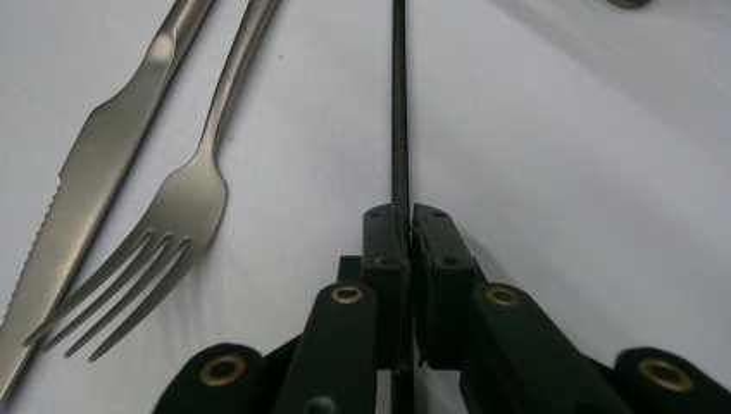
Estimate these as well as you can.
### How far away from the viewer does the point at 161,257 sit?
Roughly 10.9 centimeters from the viewpoint.

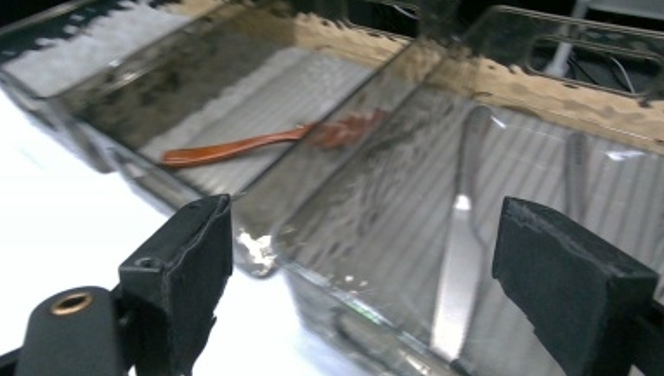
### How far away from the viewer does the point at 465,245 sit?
Roughly 23.4 centimeters from the viewpoint.

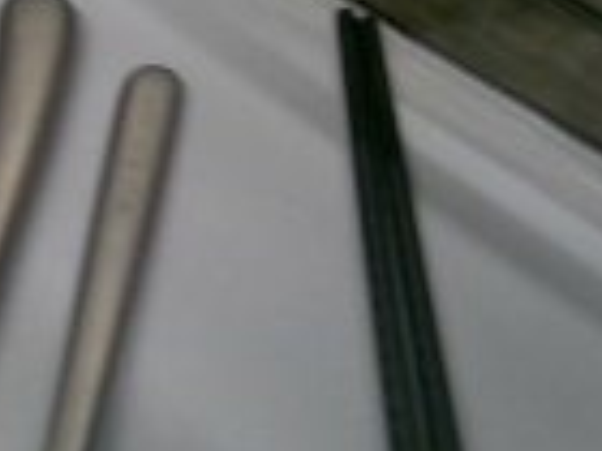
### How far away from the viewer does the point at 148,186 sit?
Roughly 18.2 centimeters from the viewpoint.

